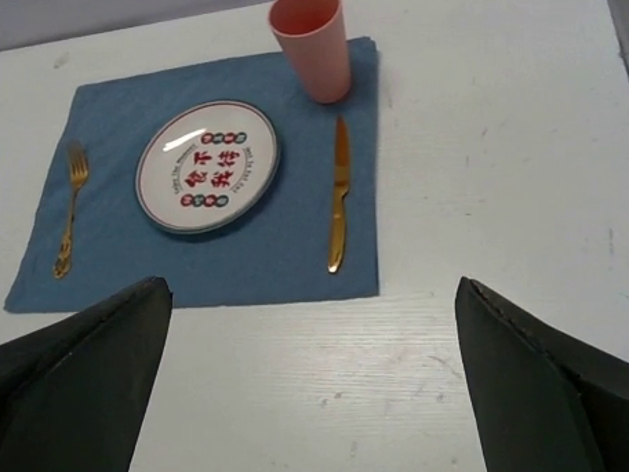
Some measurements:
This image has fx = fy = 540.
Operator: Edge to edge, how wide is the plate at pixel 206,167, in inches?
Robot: I'd estimate 7.7 in.
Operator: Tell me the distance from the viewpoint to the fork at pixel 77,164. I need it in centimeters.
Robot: The camera is 76.5 cm from the fork at pixel 77,164.
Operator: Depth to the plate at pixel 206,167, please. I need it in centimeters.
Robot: Close to 70.4 cm.
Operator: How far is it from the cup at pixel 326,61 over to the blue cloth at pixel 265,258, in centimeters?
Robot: It comes to 24.3 cm.
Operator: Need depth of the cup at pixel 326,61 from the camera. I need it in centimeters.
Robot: It's 63.8 cm away.
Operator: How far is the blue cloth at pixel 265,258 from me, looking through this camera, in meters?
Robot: About 0.622 m.
